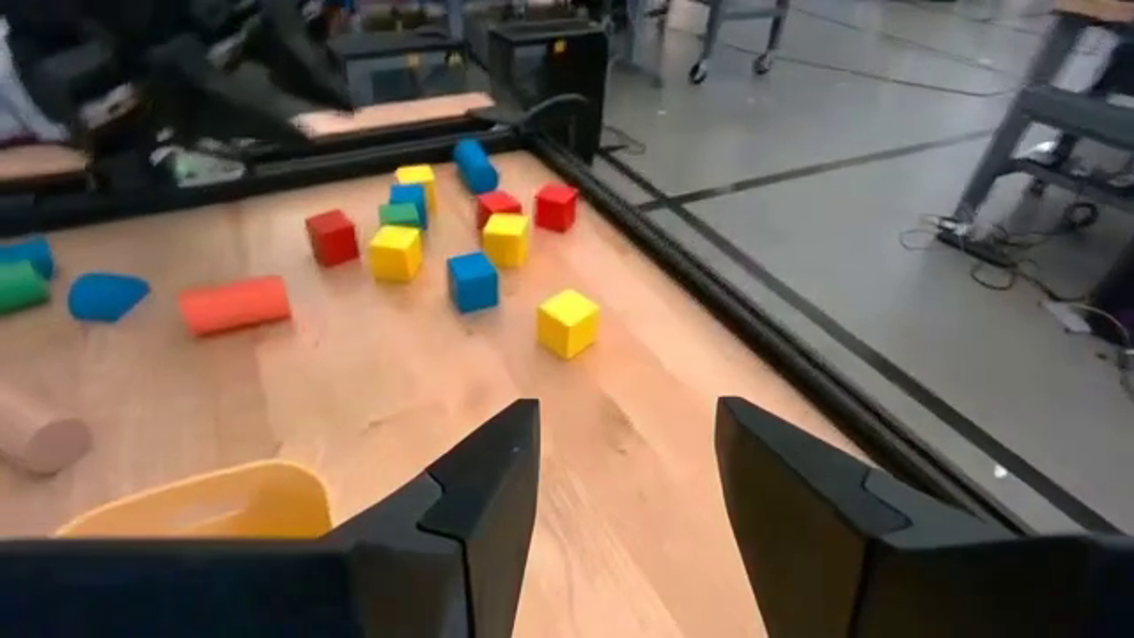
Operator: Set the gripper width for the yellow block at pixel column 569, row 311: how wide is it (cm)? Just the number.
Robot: 4
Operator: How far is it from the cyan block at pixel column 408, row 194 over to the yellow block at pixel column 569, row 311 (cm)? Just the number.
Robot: 20
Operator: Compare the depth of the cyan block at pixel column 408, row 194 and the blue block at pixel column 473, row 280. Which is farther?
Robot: cyan block
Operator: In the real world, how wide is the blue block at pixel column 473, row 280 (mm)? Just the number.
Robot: 34
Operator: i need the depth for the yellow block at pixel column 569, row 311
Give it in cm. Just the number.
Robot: 37
